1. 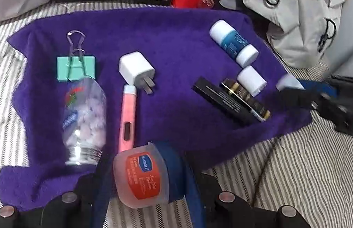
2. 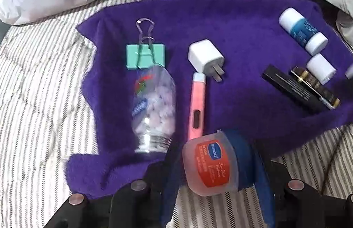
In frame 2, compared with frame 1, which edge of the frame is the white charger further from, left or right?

left

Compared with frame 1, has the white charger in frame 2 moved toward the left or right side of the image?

right

